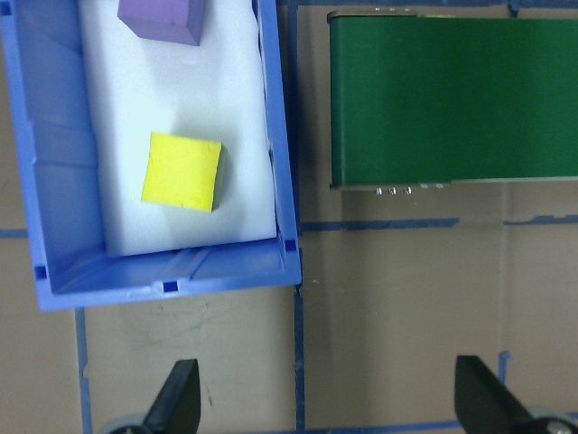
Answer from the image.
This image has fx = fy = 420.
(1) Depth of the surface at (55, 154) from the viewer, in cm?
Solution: Maybe 33.9 cm.
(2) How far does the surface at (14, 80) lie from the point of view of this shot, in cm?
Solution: 30.6 cm from the camera.
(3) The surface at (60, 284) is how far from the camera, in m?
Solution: Approximately 0.327 m.
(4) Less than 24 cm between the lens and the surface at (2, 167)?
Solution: No.
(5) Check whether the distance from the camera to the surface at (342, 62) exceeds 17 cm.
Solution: Yes.
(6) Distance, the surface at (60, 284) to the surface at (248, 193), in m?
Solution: roughly 0.183 m
